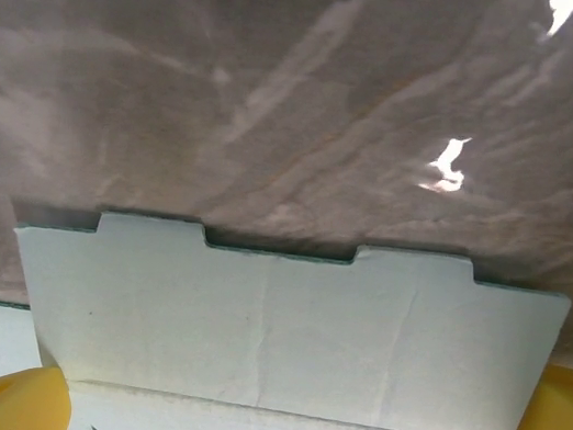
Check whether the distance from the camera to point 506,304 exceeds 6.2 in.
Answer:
no
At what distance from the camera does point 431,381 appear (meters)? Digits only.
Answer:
0.083
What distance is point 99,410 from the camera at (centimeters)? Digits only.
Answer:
10.3
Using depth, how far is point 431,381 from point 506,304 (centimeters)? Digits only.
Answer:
2.1
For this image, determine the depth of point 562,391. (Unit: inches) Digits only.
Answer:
2.9
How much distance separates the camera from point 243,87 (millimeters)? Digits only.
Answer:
55
